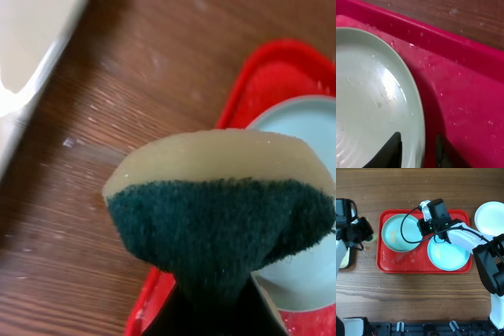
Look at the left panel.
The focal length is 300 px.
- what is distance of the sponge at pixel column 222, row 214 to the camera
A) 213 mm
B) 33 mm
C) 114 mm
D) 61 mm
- D
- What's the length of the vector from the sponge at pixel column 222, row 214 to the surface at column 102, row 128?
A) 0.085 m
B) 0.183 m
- B
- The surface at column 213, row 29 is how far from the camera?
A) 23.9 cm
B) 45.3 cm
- A
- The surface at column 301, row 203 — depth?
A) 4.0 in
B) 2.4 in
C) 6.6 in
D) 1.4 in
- B
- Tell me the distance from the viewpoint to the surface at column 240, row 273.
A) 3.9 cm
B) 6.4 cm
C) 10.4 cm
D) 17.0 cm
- B
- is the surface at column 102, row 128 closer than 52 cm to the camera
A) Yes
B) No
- A
